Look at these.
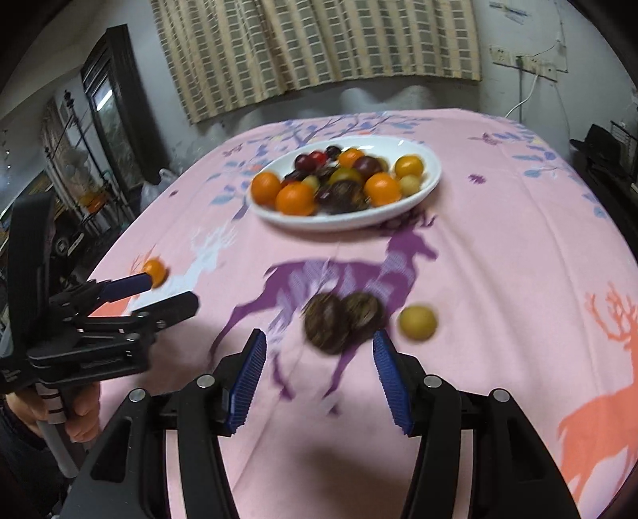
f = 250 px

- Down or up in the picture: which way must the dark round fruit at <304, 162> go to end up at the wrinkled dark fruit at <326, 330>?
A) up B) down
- B
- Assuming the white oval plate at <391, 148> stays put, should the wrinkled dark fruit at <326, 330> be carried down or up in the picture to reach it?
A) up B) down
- A
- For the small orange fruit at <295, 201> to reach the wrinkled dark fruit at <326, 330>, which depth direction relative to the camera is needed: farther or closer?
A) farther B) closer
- B
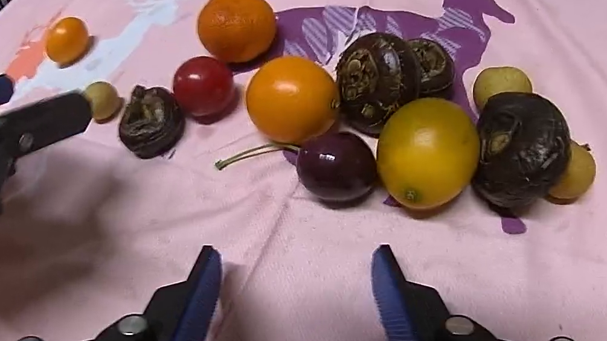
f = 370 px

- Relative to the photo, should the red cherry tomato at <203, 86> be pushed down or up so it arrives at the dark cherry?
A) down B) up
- A
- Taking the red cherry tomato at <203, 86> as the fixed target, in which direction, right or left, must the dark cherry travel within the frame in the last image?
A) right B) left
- B
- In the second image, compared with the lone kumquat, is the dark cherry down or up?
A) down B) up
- A
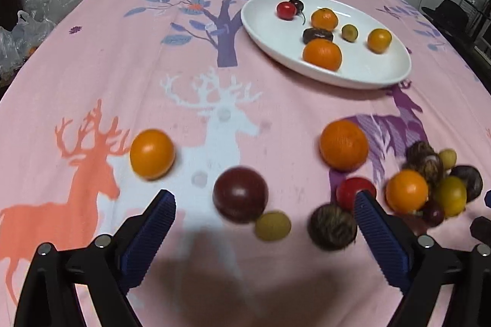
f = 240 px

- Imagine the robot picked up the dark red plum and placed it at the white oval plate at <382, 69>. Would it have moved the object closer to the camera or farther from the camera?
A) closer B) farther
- B
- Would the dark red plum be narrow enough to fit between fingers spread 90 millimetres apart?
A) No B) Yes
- B
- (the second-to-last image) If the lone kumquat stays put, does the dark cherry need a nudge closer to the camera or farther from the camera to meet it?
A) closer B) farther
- B
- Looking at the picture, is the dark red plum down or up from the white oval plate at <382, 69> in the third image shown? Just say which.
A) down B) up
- A
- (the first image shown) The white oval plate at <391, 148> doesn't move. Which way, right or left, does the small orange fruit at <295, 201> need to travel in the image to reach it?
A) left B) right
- B
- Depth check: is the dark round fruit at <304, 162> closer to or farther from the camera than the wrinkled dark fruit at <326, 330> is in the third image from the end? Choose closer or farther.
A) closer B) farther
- B
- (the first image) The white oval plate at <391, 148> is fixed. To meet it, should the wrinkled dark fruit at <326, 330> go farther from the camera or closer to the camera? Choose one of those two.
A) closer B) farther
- B
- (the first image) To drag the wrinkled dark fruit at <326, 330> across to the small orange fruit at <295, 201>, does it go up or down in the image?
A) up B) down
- A
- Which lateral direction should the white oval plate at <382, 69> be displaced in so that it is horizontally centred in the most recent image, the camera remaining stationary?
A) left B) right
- A
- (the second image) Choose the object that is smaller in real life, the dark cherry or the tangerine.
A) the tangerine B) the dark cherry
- B
